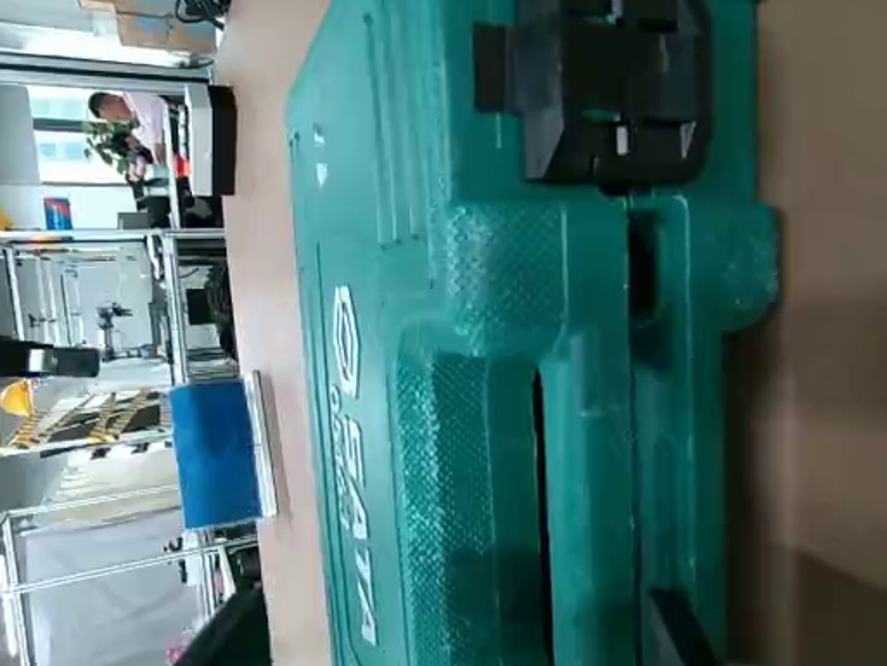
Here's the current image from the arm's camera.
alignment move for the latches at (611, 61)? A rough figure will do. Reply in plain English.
32 mm right and 118 mm up to line up with the latches at (611, 61).

